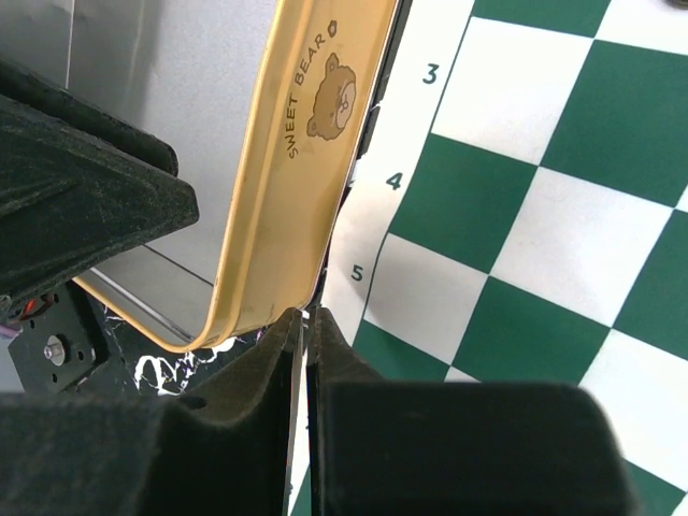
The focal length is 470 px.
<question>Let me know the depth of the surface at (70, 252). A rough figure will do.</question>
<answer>119mm</answer>
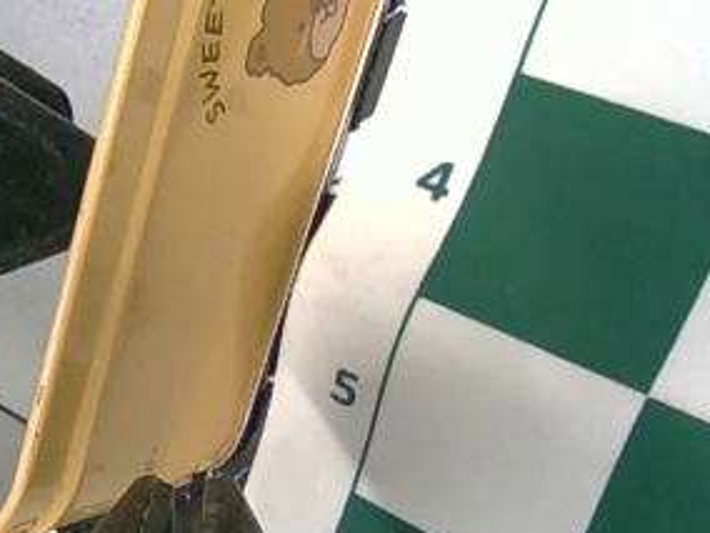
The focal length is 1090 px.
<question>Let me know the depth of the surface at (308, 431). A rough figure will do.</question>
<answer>185mm</answer>
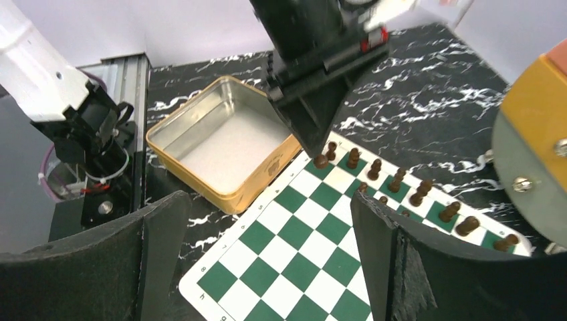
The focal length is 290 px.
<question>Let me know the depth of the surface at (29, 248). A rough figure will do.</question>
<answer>392mm</answer>
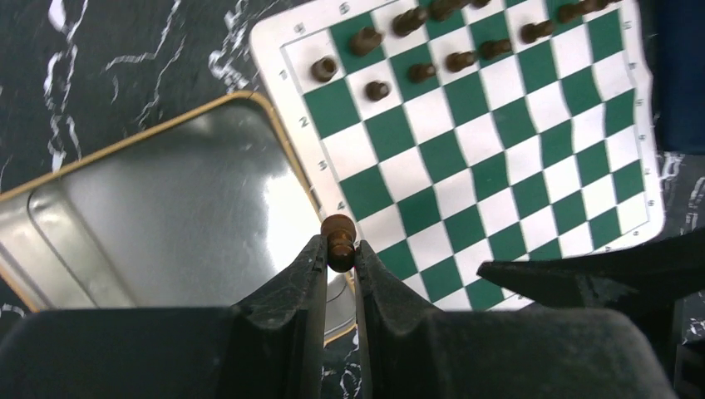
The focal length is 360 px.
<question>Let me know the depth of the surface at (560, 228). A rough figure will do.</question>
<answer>357mm</answer>
